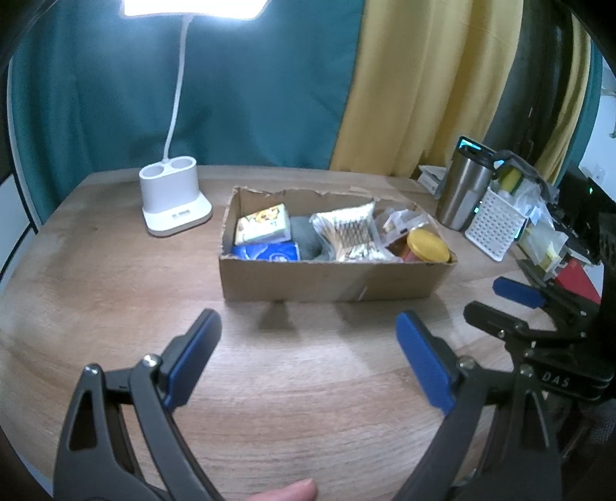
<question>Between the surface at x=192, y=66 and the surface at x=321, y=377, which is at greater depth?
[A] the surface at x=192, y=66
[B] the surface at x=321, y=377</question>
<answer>A</answer>
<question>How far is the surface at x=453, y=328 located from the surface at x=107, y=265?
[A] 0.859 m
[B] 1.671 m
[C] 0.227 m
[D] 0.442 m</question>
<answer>D</answer>
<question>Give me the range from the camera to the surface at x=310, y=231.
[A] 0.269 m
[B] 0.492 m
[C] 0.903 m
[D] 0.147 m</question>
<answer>A</answer>
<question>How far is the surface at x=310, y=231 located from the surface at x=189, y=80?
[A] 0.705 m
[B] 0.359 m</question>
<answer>B</answer>
